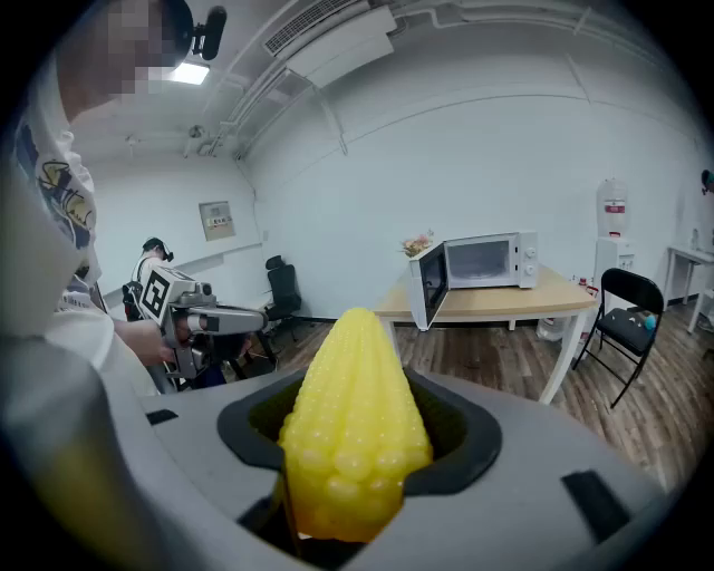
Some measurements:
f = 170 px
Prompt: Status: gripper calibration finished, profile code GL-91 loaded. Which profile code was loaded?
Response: The loaded profile code is GL-91.

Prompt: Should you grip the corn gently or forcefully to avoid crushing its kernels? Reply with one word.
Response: Gently

Prompt: How far is the surface at column 456, row 229 located from the microwave @ column 482, row 260?
Response: 79 centimeters

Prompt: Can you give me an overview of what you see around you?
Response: I'm in a white-walled room with a wooden floor, with a yellow ear of corn close in front of me at the gripper. Beyond it, a white microwave with its door open sits on a table, with a black folding chair and a water dispenser nearby. A person is close by on the left, and another person in a dark cap is further back.

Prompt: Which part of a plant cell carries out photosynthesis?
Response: The chloroplast

Prompt: From where the camera sits, does the microwave @ column 482, row 260 lie nearer than the surface at column 275, row 190? Reply YES or NO.
Response: YES

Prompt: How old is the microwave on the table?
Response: Can't tell from a photo.

